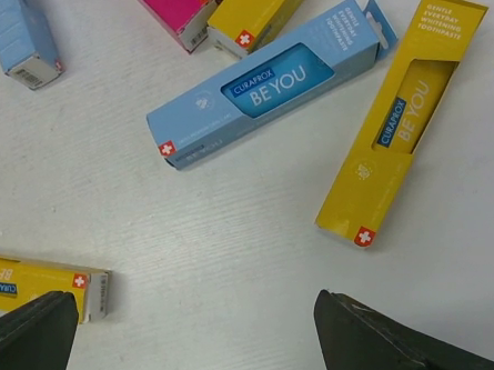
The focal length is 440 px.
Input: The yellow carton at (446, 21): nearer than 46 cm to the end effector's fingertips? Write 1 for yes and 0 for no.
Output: 1
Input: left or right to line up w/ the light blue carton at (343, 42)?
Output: For the light blue carton at (343, 42), it's right.
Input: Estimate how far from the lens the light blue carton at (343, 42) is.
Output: Looks like 27.4 cm.
